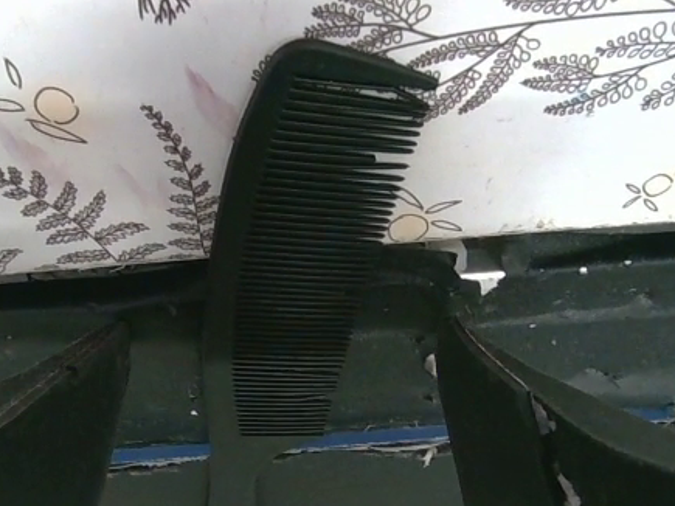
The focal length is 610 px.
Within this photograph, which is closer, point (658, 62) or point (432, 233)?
point (658, 62)

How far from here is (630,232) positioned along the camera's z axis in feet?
0.468

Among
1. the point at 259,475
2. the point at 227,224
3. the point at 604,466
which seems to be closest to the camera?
the point at 604,466

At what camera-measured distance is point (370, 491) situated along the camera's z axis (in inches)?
7.90

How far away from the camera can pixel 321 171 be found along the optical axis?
0.389ft

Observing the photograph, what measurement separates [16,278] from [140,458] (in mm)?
74

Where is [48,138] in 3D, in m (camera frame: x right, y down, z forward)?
(-0.053, -0.021, 0.108)

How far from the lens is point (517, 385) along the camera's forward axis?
0.104 metres

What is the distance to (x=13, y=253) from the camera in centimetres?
12.4

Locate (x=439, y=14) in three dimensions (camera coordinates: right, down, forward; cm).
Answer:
(1.7, -3.9, 10.3)

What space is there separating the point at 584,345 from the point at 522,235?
46 mm

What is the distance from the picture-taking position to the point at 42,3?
0.093 m

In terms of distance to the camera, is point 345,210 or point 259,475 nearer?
point 345,210

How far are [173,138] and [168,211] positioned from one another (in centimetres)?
1.7

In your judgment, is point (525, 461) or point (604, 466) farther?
point (525, 461)

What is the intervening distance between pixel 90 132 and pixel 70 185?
1.3 centimetres

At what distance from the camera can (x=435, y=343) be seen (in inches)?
6.36

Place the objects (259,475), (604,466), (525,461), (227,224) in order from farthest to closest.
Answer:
(259,475)
(227,224)
(525,461)
(604,466)

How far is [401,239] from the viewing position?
0.439 ft

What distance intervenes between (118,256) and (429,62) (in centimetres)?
7.4

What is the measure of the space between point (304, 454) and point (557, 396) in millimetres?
102

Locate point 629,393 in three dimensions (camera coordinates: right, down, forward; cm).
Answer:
(8.4, 4.1, 18.2)

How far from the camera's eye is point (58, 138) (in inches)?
4.28
